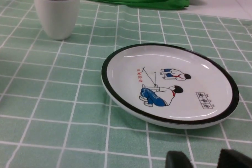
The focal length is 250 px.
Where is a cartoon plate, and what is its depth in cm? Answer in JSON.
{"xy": [169, 83], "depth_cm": 37.6}
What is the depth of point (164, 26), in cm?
53.8
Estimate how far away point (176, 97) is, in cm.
35.0
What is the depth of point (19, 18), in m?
0.507
